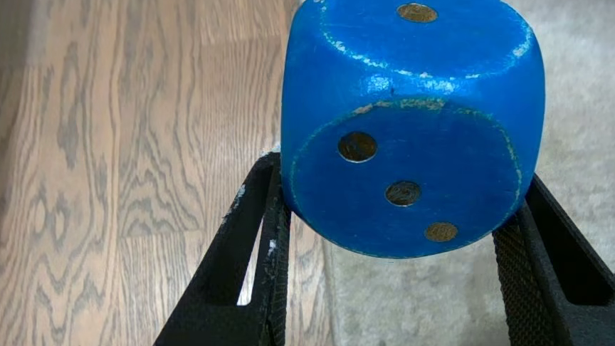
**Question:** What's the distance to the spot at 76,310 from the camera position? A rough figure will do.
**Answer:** 67 centimeters

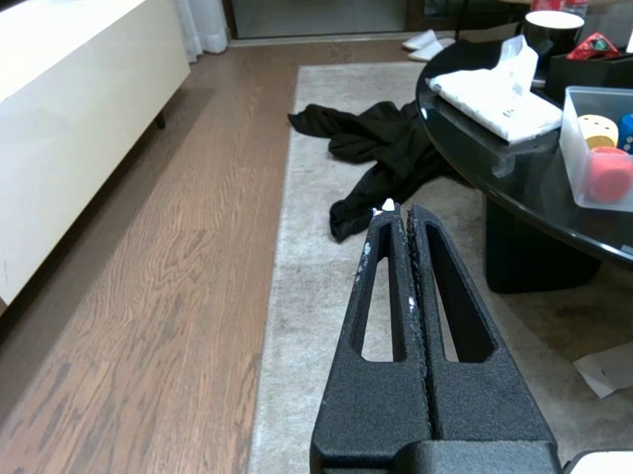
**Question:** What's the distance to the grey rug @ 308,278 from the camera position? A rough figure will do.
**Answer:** 103 centimeters

